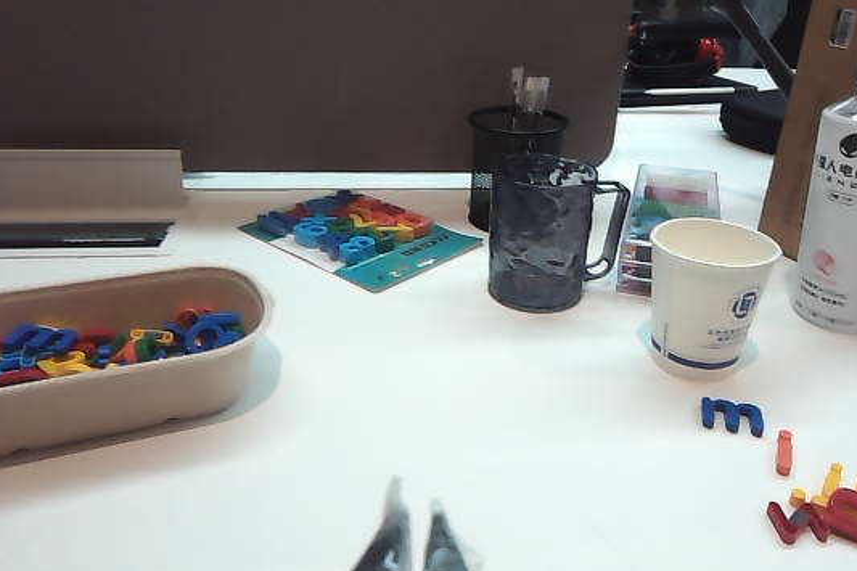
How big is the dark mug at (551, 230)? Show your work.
Real span ≈ 11.3 cm
Edges: (533, 311), (568, 160)
Span in the image = √((568 - 533)² + (311 - 160)²) = 155 px
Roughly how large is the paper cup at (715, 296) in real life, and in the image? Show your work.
Real span ≈ 10.0 cm
Edges: (714, 377), (716, 219)
Span in the image = √((716 - 714)² + (377 - 219)²) = 158 px
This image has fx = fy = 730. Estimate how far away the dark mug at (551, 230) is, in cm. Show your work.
Distance = focal length × real span / span in the image = 730 × 11.3 / 155 = 53.2 cm
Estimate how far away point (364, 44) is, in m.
0.677
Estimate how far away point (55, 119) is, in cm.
67.0
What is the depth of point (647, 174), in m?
0.690
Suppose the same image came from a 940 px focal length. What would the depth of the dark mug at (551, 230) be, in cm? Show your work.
Distance = focal length × real span / span in the image = 940 × 11.3 / 155 = 68.5 cm
